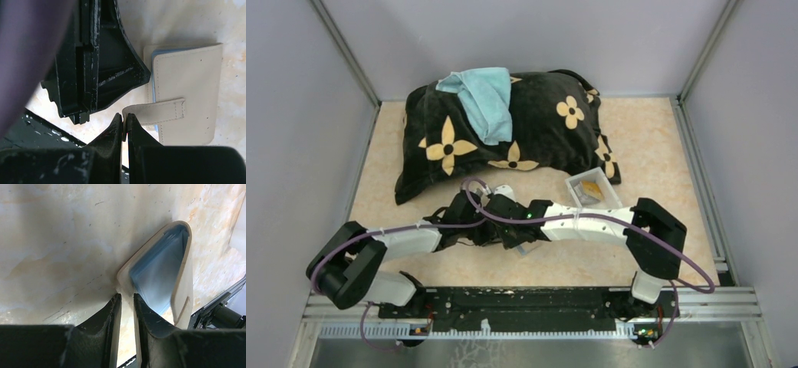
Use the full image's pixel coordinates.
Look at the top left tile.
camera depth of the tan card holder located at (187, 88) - 17.0 cm
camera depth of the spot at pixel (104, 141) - 8.4 cm
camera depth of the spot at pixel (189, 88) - 17.0 cm
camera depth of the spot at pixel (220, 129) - 19.4 cm
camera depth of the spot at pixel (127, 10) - 17.2 cm
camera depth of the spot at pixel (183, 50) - 16.0 cm
